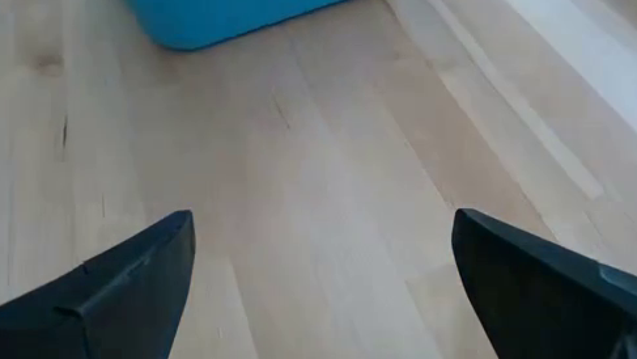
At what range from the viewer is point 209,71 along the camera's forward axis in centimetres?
34.8

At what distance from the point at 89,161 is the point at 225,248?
0.133 meters

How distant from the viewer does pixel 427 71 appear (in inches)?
13.24

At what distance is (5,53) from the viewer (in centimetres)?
37.7

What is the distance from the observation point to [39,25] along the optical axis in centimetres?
39.4

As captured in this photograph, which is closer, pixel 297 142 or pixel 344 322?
pixel 344 322

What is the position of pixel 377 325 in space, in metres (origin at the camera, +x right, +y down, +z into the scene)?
(0.033, 0.083, 0.245)

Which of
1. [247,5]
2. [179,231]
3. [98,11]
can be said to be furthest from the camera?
[98,11]

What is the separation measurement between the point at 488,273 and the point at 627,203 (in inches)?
9.35

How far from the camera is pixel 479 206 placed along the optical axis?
0.915ft

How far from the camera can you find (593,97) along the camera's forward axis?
1.038 ft

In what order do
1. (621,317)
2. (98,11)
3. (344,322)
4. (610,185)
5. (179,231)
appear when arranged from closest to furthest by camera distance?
(621,317), (179,231), (344,322), (610,185), (98,11)

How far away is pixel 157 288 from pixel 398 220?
0.695 feet

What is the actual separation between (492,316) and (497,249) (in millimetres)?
15

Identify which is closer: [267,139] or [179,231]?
[179,231]

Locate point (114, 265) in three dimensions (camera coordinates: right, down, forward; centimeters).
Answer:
(-3.6, 1.5, 7.3)

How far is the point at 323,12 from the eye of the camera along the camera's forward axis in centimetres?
37.6

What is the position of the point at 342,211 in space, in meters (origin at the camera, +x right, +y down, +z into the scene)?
(0.015, 0.021, 0.280)

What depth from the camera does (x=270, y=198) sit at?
0.287 m

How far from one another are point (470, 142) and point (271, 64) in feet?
0.547

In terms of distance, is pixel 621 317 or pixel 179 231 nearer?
pixel 621 317

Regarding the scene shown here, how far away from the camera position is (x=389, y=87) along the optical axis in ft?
1.085
